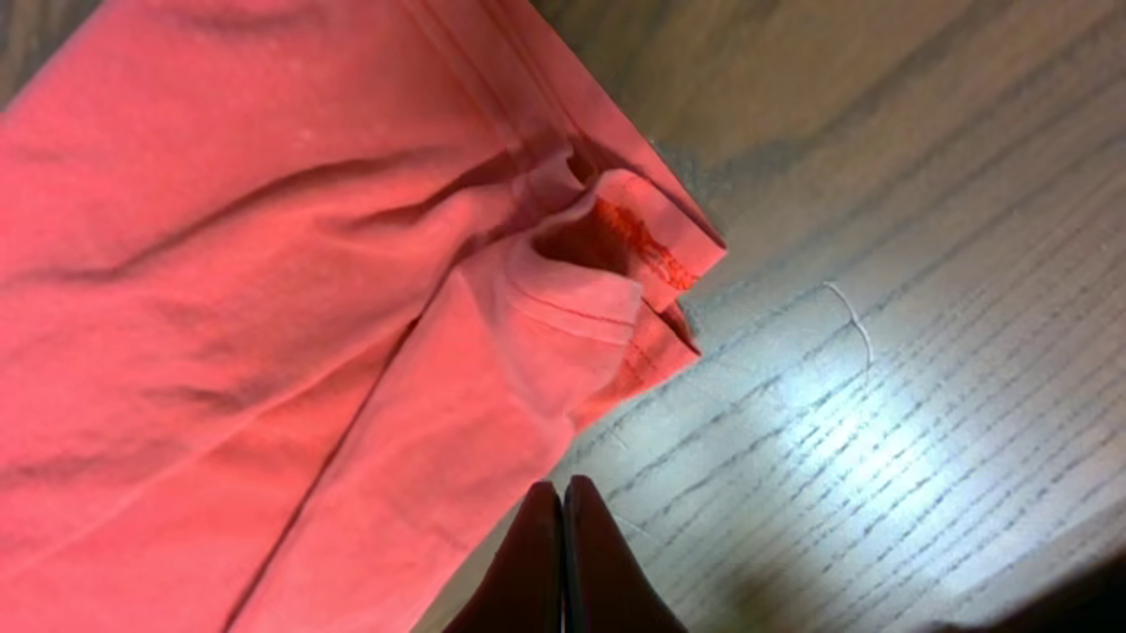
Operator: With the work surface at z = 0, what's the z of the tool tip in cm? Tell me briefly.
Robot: The tool tip's height over the work surface is 10.2 cm.
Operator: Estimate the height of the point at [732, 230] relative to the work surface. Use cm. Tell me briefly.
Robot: Measured up from the work surface, the point at [732, 230] is at 0.0 cm.
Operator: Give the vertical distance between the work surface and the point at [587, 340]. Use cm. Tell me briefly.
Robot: The point at [587, 340] is 1.7 cm above the work surface.
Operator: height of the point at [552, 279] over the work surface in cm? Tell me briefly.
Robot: The point at [552, 279] is 1.7 cm above the work surface.
